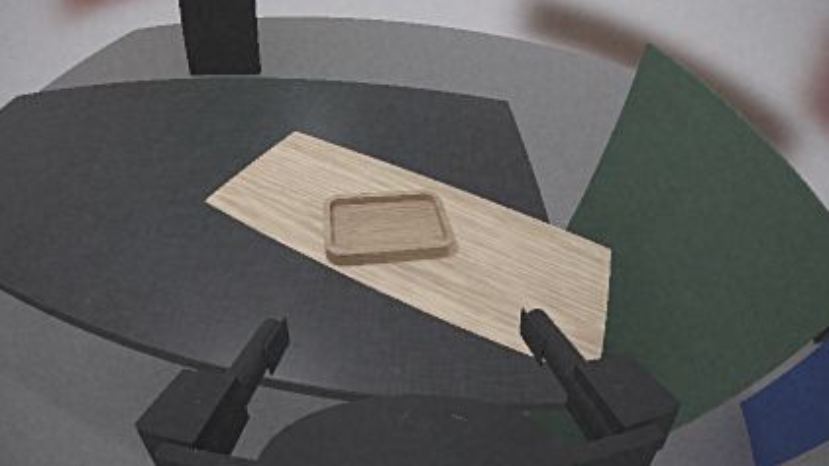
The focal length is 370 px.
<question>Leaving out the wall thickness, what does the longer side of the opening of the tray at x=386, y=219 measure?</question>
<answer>131 mm.</answer>
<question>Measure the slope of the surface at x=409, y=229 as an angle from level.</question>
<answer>0 deg.</answer>
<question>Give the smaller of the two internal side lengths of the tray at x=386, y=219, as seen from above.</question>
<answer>82 mm.</answer>
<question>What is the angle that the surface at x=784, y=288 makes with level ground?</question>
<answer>90 deg.</answer>
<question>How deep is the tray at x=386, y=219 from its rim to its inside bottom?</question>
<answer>12 mm.</answer>
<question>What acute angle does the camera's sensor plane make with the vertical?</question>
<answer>46 deg.</answer>
